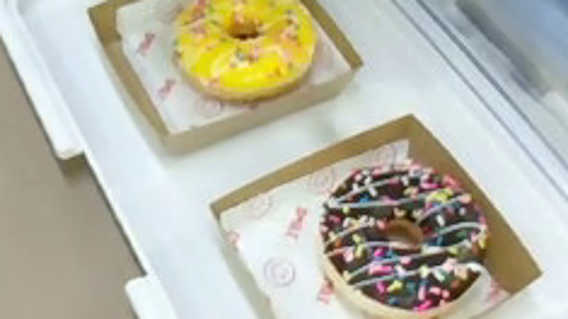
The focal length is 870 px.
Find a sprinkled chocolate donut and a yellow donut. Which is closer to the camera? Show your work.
Sprinkled chocolate donut: at (404, 233), depth ≈ 45.9 cm
Yellow donut: at (242, 39), depth ≈ 55.9 cm
Comparison: 45.9 < 55.9
Answer: sprinkled chocolate donut
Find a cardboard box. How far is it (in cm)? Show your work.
Pixel: (308, 95)
Edges: (123, 86), (322, 10)
Span in pixels = √((322 − 123)² + (86 − 10)²) = 213 px
Real span ≈ 14.3 cm
Depth = focal length × real span ÷ span in pixels = 870 × 14.3 ÷ 213 = 58.4 cm
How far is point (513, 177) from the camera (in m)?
0.518
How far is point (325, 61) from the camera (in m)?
0.560
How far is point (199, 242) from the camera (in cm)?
50.2
